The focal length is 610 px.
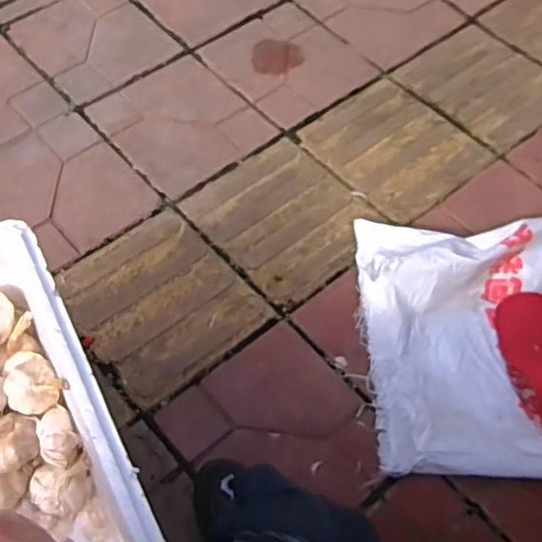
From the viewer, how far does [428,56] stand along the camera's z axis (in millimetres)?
1523

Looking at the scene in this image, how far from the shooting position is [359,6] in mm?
1568

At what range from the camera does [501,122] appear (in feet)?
4.758

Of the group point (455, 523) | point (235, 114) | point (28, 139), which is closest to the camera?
point (455, 523)

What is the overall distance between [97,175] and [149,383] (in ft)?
1.464

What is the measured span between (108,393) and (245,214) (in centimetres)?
44.1

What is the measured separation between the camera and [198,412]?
0.959 m

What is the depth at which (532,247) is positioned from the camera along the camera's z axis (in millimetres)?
1183

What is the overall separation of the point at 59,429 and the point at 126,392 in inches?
15.88

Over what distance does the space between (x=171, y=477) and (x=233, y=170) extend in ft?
2.033

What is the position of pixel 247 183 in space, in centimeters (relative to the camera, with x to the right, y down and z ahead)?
(-5.6, -16.5, 122.1)

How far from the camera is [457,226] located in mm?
1260

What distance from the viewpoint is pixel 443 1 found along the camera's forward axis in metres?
1.633

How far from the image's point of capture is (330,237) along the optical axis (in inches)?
46.86

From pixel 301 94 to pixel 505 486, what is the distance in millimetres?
850

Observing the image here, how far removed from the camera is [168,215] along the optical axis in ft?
3.768

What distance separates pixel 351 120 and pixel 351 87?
0.097 meters

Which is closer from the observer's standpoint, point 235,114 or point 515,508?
point 515,508

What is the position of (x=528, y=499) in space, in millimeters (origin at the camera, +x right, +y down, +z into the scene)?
(370, 349, 1000)

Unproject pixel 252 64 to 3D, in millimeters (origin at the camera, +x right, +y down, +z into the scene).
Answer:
(-58, -450, 1416)

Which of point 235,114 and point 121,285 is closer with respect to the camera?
point 121,285

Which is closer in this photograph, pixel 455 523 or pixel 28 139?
pixel 455 523

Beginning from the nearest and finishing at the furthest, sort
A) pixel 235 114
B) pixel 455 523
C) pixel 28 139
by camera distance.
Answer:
pixel 455 523, pixel 28 139, pixel 235 114
